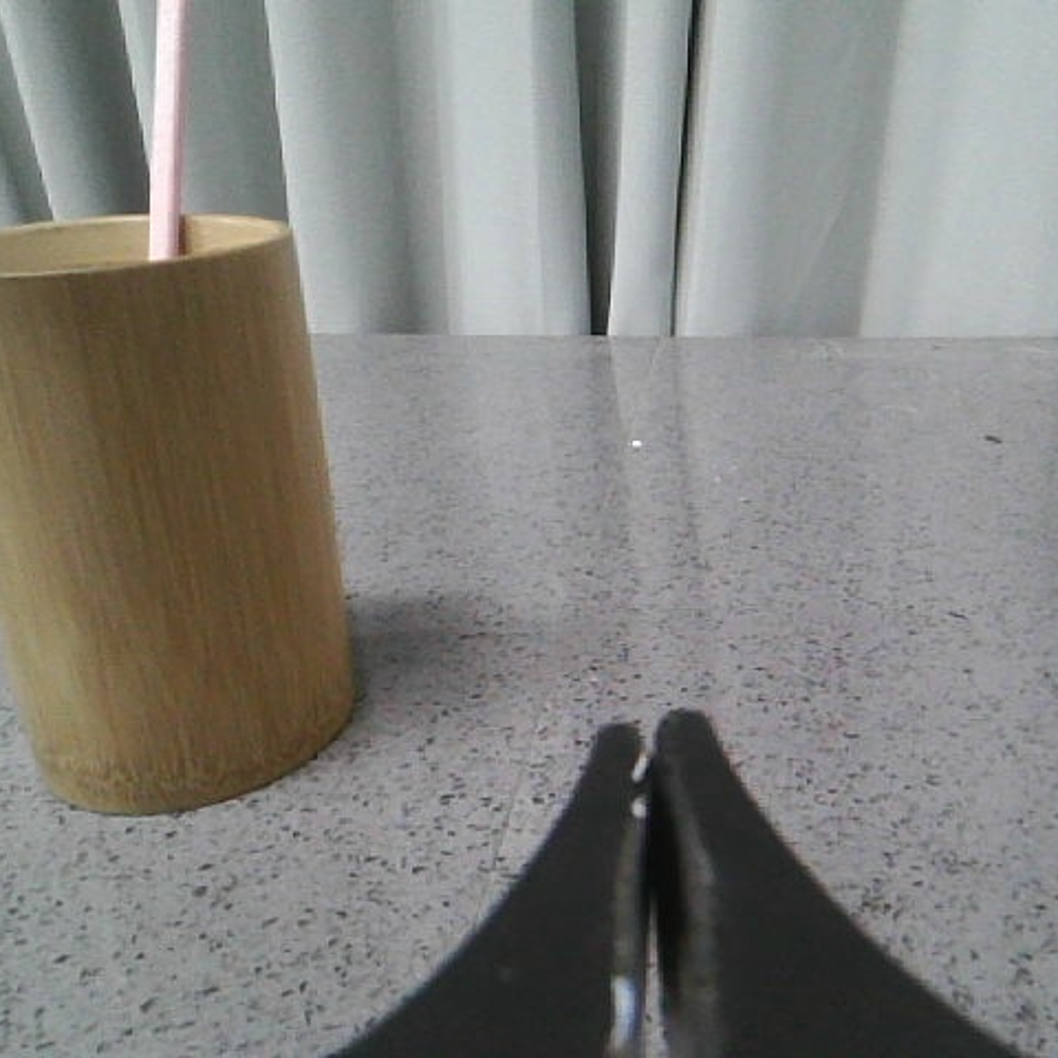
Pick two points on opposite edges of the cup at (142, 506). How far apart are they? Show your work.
True span ≈ 14.9 cm
Endpoints: (103, 219), (184, 807)
Span in the image = √((184 - 103)² + (807 - 219)²) = 594 px
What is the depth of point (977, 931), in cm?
22.1
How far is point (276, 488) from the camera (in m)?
0.249
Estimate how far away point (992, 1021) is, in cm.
20.1
